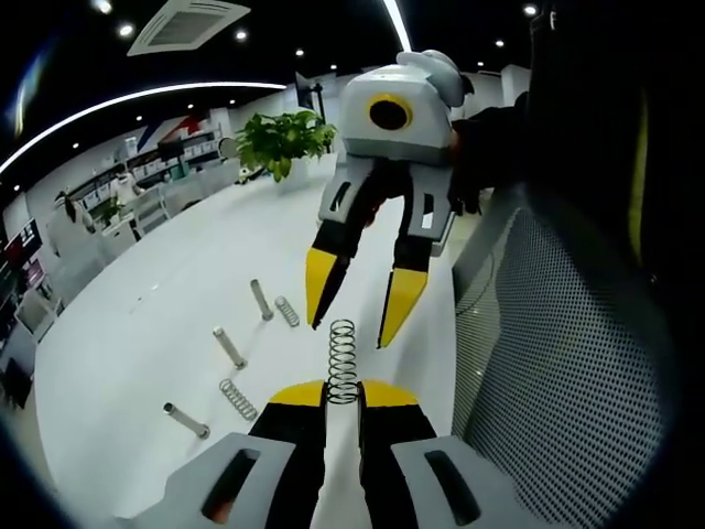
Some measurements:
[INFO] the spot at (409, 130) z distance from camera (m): 0.121
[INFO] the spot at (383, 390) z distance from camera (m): 0.090
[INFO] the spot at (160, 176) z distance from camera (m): 3.451
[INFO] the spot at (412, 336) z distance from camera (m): 0.245
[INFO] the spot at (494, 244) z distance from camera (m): 0.248
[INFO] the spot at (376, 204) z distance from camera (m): 0.178
